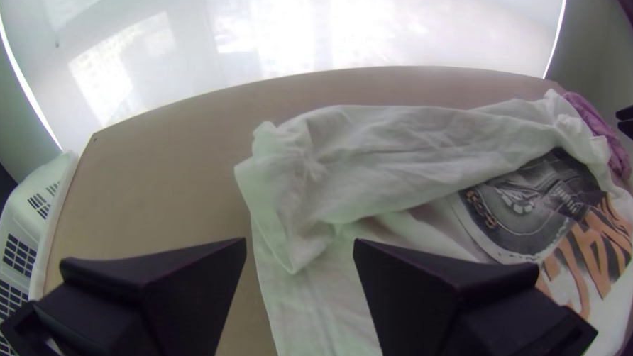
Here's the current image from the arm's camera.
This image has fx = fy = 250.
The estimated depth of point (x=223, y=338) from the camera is 5.2 inches.
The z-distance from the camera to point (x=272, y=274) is 6.4 inches.
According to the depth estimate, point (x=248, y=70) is 20.5 inches from the camera.
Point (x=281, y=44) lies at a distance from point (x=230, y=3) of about 6.0 inches.
